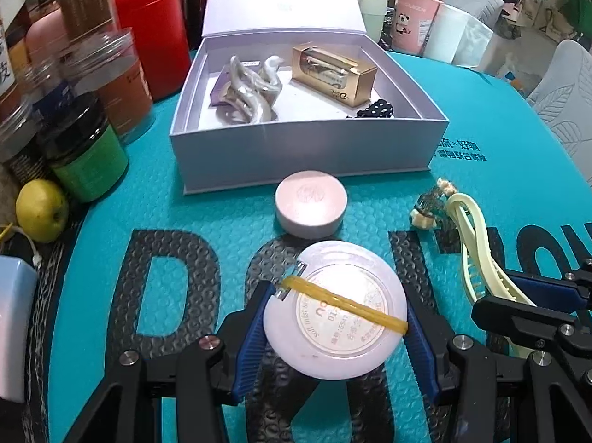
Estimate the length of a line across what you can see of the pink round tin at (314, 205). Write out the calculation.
Physical span ≈ 4.9 cm
Edges: (275, 205), (346, 205)
Span in pixels = 346 - 275 = 71 px
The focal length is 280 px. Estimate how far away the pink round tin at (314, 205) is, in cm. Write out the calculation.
Depth = focal length * physical span / span in pixels = 280 * 4.9 / 71 = 19.3 cm
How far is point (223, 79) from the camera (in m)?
0.287
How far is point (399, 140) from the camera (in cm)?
22.3
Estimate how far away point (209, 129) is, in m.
0.170
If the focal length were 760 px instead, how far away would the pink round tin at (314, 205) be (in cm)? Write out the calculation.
Depth = focal length * physical span / span in pixels = 760 * 4.9 / 71 = 52.5 cm
